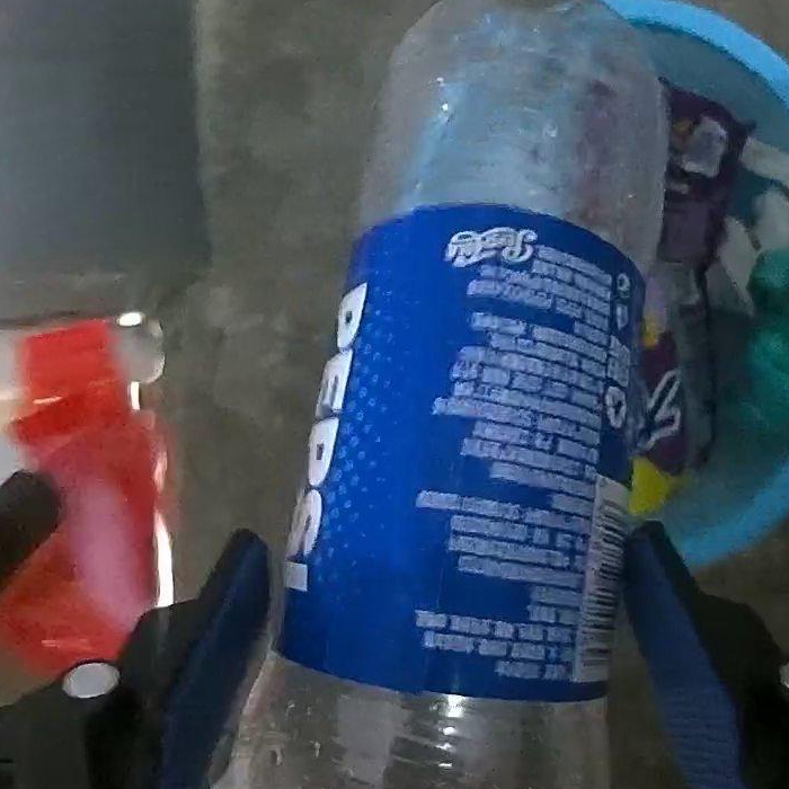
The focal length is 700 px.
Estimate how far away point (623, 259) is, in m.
0.120
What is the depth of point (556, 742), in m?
0.098
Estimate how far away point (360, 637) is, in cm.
9.7
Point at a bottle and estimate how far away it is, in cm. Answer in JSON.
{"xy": [419, 756], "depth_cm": 9.1}
